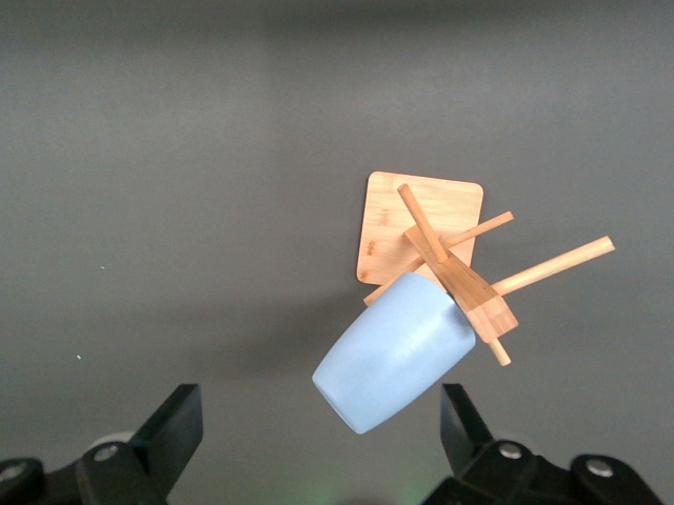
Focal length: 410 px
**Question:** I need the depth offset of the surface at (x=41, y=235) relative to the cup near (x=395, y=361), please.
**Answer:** 13.1 in

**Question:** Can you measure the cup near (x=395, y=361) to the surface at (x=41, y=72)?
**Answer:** 24.6 in

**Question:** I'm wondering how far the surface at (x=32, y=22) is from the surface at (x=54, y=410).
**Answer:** 23.0 in

